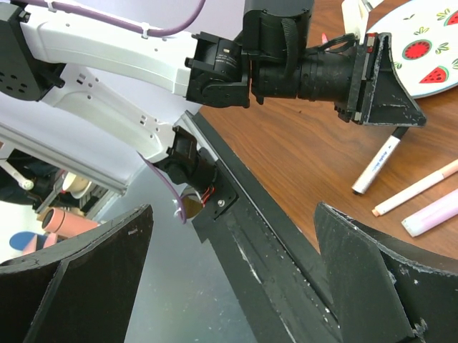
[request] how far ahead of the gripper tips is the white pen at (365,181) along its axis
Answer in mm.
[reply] About 160mm
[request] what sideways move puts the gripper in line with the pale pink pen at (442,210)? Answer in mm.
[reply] Right 241mm
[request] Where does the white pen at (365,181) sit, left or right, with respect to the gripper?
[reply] Right
